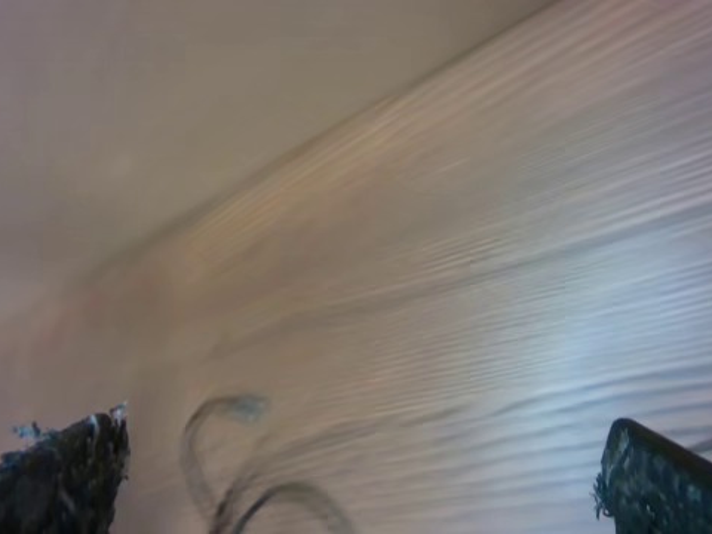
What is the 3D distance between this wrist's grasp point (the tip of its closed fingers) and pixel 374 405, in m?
0.292

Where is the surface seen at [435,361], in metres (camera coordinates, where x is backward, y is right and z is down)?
(-0.350, 0.058, 0.069)

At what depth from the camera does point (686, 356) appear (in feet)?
0.845

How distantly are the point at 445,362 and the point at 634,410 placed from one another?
122 millimetres

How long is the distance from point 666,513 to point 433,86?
359mm

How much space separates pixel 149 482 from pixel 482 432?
407 millimetres

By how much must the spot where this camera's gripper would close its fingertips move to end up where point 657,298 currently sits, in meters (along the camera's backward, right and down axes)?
(-0.175, 0.171, -0.016)

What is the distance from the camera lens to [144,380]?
0.578 metres

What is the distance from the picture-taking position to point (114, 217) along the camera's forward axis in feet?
1.833

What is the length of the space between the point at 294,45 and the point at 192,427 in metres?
0.389

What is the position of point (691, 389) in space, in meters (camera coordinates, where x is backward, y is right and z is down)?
(-0.254, 0.183, 0.067)

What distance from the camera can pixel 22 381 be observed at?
0.793 m

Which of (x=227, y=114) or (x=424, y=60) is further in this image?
(x=227, y=114)

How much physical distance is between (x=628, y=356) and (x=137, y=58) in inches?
14.77

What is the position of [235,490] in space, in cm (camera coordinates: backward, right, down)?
(-45.9, -11.4, 21.2)

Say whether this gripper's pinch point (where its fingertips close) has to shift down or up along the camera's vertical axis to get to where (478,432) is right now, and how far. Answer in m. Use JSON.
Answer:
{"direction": "down", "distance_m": 0.078}

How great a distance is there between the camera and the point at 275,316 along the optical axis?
0.457 m

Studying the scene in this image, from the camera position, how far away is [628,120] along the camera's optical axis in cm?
29.1

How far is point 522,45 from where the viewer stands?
1.119 feet

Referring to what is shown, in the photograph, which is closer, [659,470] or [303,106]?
[659,470]

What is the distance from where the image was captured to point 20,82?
348mm

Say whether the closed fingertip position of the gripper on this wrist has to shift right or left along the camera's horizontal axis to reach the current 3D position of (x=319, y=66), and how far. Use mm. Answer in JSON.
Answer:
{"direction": "left", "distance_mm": 30}

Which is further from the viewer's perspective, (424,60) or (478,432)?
(424,60)

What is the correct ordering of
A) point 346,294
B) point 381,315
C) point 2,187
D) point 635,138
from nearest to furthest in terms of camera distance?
point 635,138
point 381,315
point 346,294
point 2,187

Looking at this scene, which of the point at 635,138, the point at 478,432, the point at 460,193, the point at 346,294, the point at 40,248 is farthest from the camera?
the point at 40,248

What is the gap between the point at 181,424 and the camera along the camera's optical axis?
522mm
